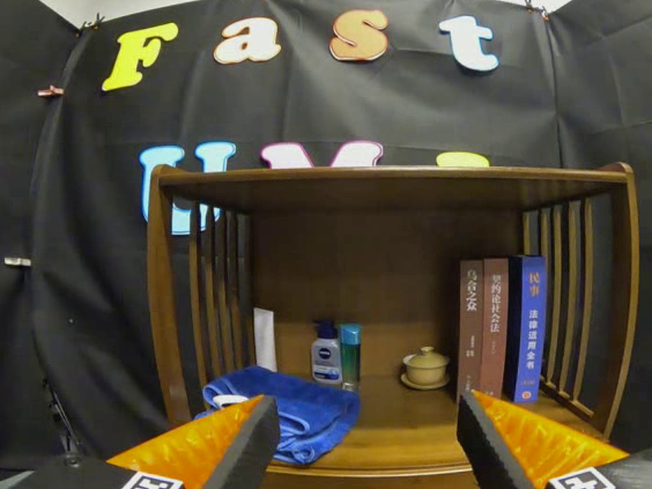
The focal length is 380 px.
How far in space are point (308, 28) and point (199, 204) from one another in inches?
38.01

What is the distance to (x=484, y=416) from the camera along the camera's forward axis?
0.114 m

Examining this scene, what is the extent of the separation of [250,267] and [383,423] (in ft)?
1.275

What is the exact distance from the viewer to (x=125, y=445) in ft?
3.349

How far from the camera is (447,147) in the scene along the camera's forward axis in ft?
3.328

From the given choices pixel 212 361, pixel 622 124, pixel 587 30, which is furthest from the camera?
pixel 587 30

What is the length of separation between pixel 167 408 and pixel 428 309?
49.2cm

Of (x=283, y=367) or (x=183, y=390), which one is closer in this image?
(x=183, y=390)

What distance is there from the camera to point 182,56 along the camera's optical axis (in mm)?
1084

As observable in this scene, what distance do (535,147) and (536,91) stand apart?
24.5cm

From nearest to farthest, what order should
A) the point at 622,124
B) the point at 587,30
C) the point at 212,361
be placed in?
the point at 212,361 → the point at 622,124 → the point at 587,30

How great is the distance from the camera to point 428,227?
2.246ft

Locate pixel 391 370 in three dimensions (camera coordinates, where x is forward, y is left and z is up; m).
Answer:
(0.682, -0.120, -0.278)

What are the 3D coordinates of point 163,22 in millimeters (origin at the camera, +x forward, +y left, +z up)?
(1109, 656, 958)

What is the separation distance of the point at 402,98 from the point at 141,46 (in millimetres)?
989

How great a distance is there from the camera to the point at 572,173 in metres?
0.344

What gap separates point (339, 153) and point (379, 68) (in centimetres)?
35.5

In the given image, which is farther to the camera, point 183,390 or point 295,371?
point 295,371

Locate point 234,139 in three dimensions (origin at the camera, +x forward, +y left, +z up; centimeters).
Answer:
(104.4, 27.3, 34.7)

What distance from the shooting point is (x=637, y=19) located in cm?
63.5

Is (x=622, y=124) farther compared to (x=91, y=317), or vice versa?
(x=91, y=317)

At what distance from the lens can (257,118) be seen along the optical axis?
1.047 metres

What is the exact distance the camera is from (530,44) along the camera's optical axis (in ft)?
3.402
